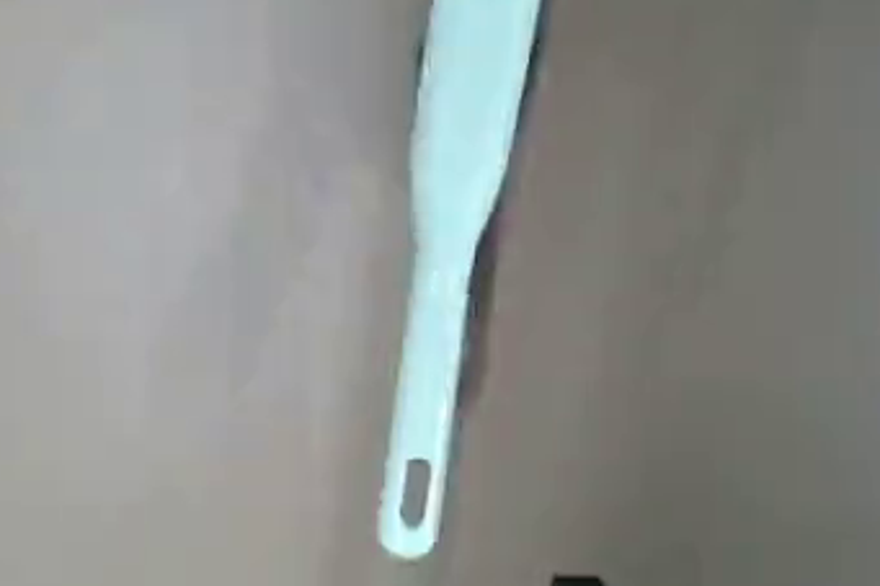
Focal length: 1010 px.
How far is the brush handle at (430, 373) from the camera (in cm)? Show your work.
Real span ≈ 12.1 cm
Endpoints: (404, 556), (447, 259)
Span in pixels = √((447 − 404)² + (556 − 259)²) = 300 px
Depth = focal length × real span / span in pixels = 1010 × 12.1 / 300 = 40.7 cm
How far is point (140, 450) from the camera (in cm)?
49.7
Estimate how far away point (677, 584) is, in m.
0.499
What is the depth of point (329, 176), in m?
0.447
